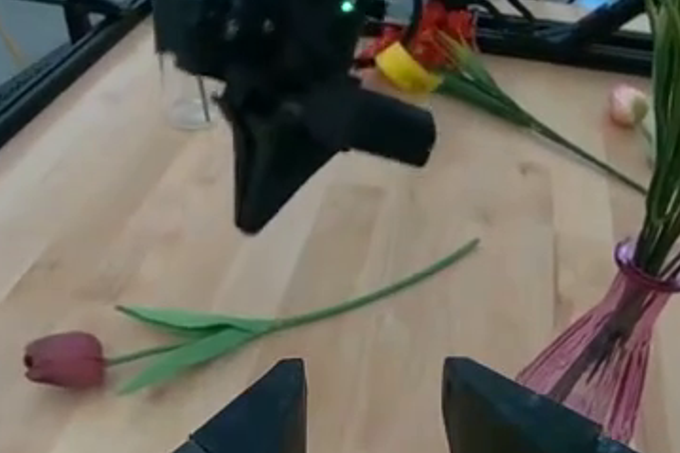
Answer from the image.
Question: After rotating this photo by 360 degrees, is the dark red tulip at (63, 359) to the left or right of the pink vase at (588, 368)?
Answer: Left

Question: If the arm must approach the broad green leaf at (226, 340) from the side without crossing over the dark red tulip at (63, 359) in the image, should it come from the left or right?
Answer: Right

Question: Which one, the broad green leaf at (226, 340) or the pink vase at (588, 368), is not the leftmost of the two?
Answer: The pink vase

